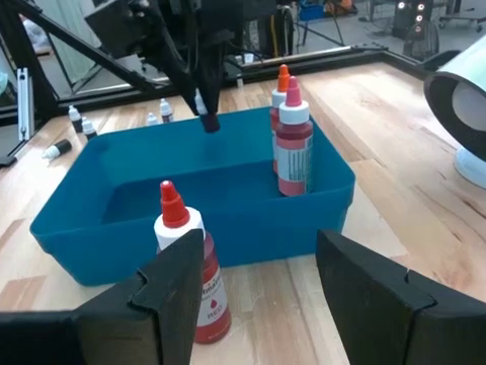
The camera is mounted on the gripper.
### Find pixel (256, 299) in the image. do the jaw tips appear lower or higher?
The jaw tips are higher in the image.

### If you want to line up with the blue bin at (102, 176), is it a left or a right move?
Confirmed: left.

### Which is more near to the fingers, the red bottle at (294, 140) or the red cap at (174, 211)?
The red cap, it's closer.

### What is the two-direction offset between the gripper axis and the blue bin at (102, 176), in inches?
Move the gripper 6.3 inches to the left and 2.9 inches down.

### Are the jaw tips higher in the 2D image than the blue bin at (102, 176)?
No.

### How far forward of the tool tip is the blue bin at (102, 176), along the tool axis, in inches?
About 10.8 inches along the axis.

